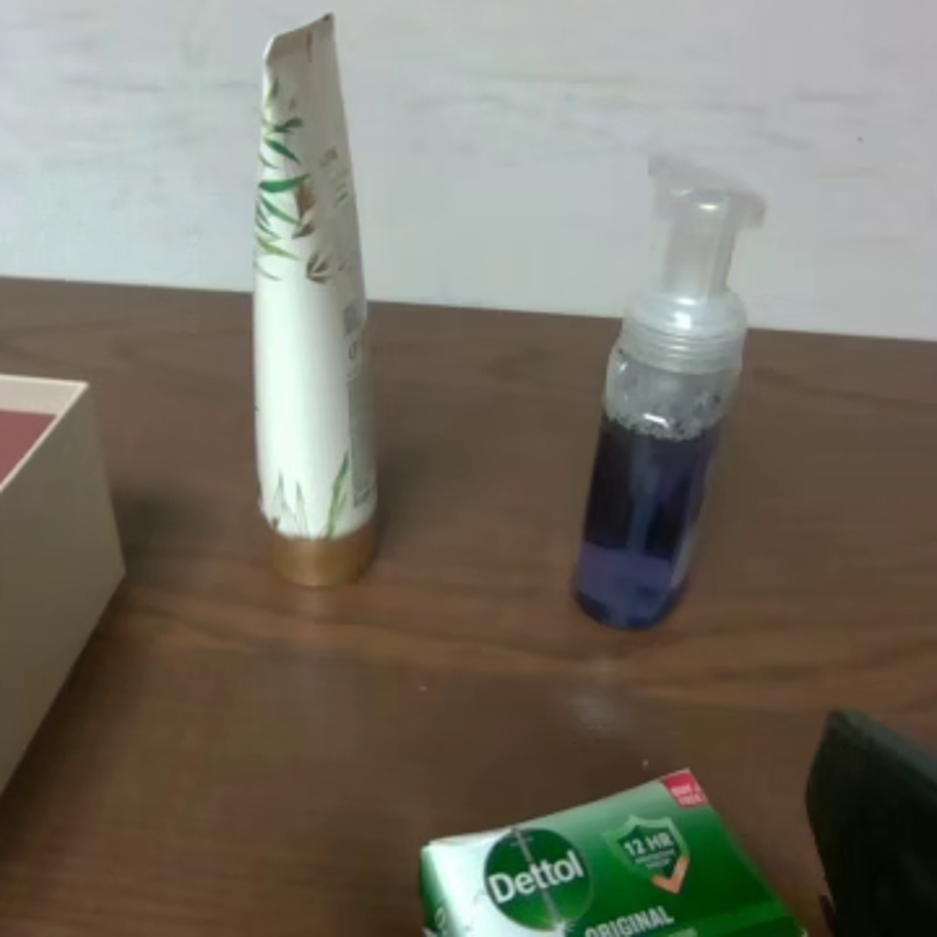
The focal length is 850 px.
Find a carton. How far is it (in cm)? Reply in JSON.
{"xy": [607, 873], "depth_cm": 19.5}
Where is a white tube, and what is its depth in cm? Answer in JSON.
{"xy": [308, 313], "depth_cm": 28.7}
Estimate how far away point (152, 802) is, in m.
0.268
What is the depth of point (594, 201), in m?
0.552
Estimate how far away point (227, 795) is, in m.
0.271
